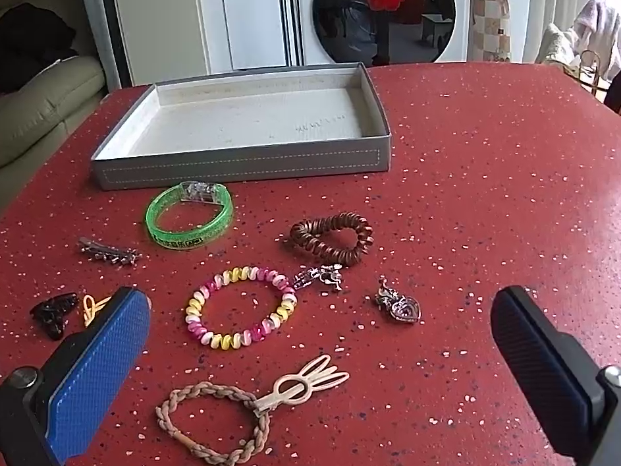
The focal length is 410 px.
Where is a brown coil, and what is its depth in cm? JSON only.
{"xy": [309, 232], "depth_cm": 29.7}
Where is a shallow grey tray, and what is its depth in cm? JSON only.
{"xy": [283, 122], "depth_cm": 45.2}
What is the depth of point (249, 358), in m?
0.216
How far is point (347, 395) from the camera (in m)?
0.193
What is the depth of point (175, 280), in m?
0.269
